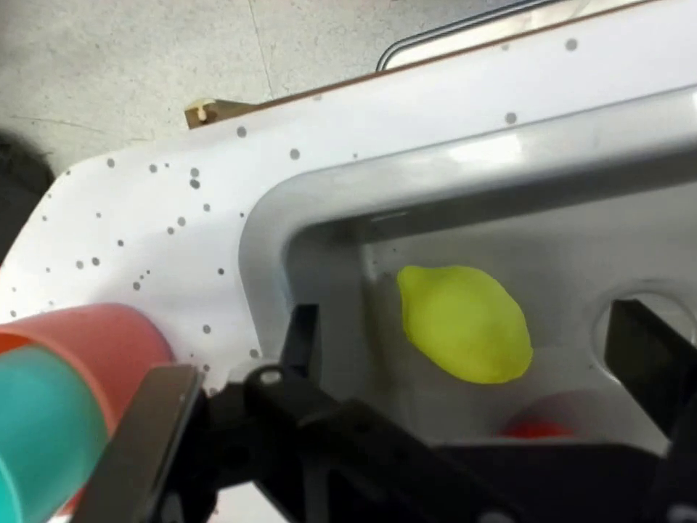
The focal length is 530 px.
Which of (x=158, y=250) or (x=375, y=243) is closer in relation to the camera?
(x=158, y=250)

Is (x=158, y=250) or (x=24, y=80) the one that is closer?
(x=158, y=250)

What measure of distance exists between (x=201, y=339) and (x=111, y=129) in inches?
28.23

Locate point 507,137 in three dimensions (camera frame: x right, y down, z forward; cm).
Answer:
(4.4, -3.4, 14.4)

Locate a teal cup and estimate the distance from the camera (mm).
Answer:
[31,422], 130 mm

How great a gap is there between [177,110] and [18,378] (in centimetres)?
69.5

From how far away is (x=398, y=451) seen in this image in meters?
0.081

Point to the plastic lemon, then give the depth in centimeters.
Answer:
(465, 325), 18.7 centimeters

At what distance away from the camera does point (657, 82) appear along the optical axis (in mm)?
130

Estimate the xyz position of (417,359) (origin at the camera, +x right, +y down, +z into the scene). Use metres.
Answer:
(0.029, 0.042, 0.227)

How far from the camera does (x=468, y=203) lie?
209 millimetres

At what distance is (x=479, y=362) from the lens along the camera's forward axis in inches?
7.35

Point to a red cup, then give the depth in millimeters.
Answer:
[118,338], 167 millimeters

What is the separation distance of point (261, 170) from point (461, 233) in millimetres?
88

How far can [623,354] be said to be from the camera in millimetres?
141

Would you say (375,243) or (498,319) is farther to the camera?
(375,243)

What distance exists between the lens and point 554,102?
138 millimetres

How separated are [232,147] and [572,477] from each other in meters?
0.131

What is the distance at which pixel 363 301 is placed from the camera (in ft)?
0.734

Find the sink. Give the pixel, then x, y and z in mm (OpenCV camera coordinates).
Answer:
(421, 175), at (21, -25, 153)

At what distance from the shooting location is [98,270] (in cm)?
18.9
